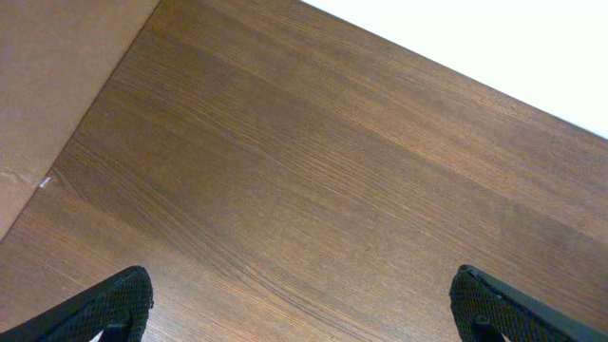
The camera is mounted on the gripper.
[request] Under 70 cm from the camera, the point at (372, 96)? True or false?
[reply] True.
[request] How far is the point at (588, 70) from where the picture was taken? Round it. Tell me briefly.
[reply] Estimated at 43 cm.
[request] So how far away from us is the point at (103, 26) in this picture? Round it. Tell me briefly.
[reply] Estimated at 48 cm.
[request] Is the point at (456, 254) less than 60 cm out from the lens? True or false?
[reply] True.
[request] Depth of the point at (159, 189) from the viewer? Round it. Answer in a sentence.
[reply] The depth is 44 cm.
